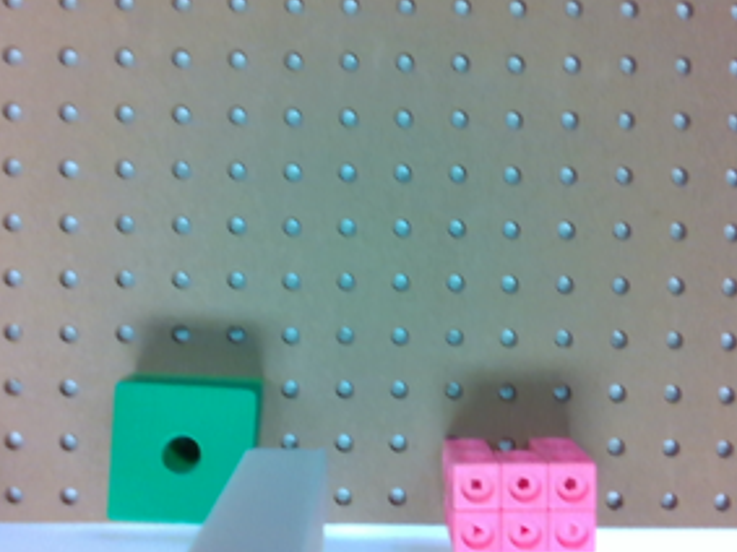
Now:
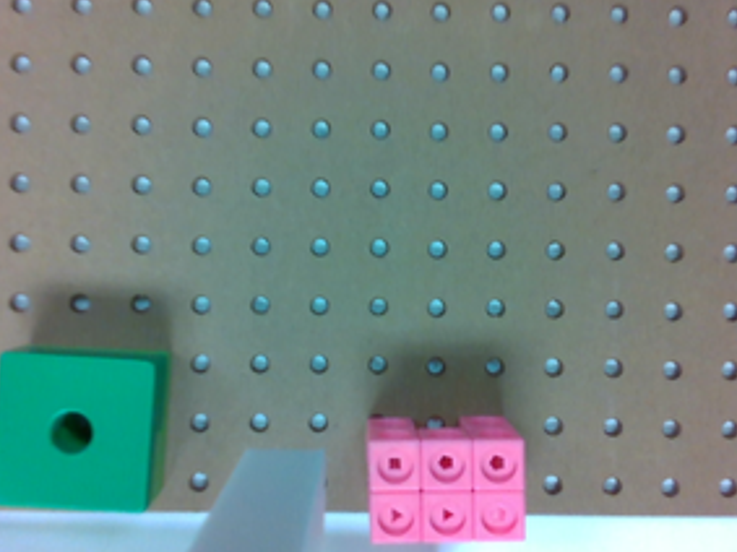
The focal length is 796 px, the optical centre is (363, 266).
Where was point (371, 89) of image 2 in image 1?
[449, 136]
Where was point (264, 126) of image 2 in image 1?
[349, 170]
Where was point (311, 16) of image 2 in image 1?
[394, 69]
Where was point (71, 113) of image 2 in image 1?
[172, 159]
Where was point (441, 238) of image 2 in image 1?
[513, 274]
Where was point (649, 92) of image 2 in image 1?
[709, 138]
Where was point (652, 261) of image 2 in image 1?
[710, 295]
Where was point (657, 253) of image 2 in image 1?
[715, 288]
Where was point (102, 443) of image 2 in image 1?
[209, 464]
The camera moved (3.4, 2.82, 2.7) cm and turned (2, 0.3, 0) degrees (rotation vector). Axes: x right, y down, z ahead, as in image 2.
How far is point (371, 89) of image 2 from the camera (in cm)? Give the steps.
Same point in image 1: (449, 136)
Lens distortion: small
With the camera's turn undone = (449, 136) rotated by (-2, -0.3, 0) degrees = (444, 164)
Disparity in y = 164 − 89 = 75 px
Pixels from centre = 164 − 266 = -102 px
Depth = (focal length × move down − pixels from centre × move ahead) / disparity = (796 × 2.82 − (-102) × 2.7) / 75 = (2244.72 − (-275.4)) / 75 = 2520.12 / 75 = 33.6 cm
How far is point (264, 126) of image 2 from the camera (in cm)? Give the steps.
Same point in image 1: (349, 170)
Lens distortion: small
With the camera's turn undone = (349, 170) rotated by (-2, -0.3, 0) degrees = (345, 198)
Disparity in x = 345 − 264 = 81 px
Pixels from centre = 345 − 363 = -18 px
Depth = (focal length × move right − pixels from centre × move ahead) / disparity = (796 × 3.4 − (-18) × 2.7) / 81 = (2706.4 − (-48.6)) / 81 = 2755 / 81 = 34.0 cm
